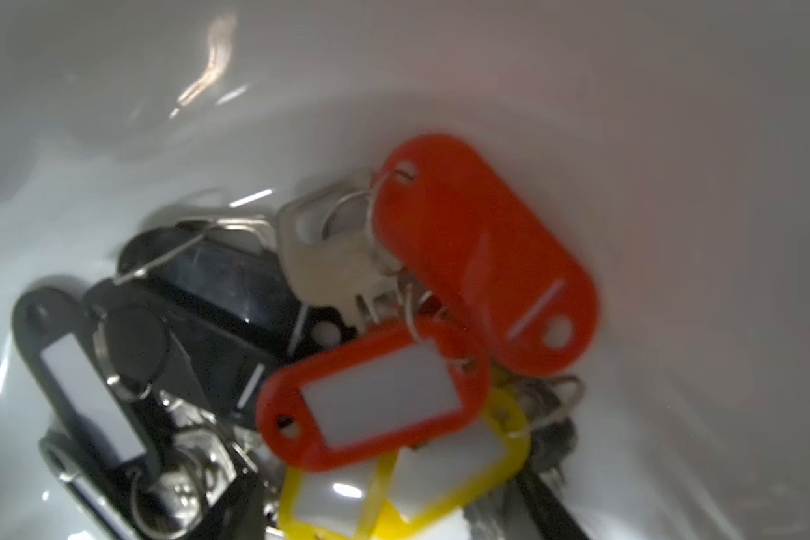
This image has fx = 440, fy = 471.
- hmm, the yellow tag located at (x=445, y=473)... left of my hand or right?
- Right, I think.
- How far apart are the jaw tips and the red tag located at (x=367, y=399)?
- 3.3 centimeters away.
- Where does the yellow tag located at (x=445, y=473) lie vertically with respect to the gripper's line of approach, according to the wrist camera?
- Offset is 1.6 centimeters up.
